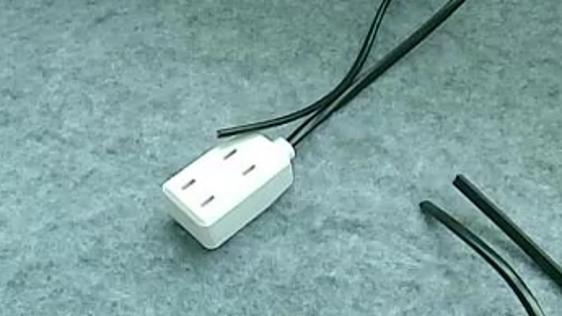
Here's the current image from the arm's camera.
- Tell me if the white outlet socket is wider than 7.7 cm. Write 1 for yes and 0 for no.
- 0
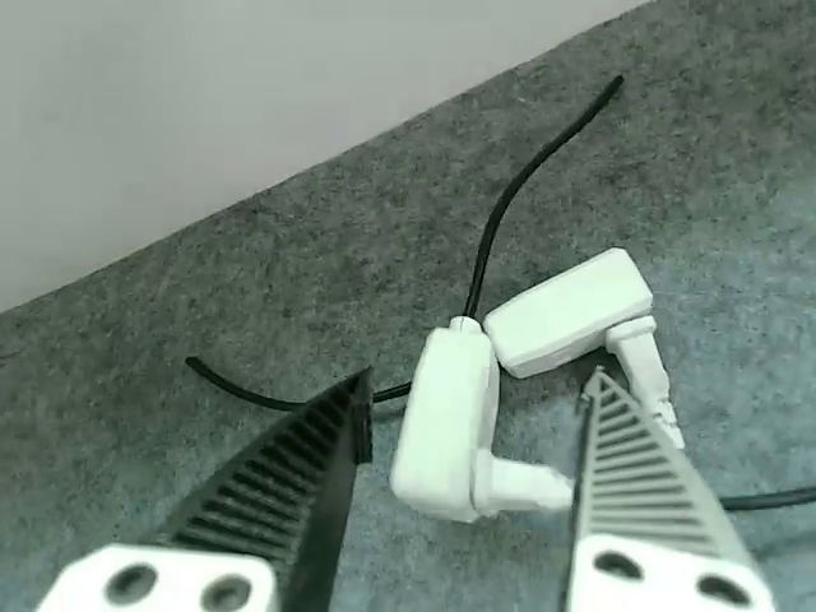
- Tell me if the angled plug is wider than 1.1 cm. Write 1 for yes and 0 for no.
- 1
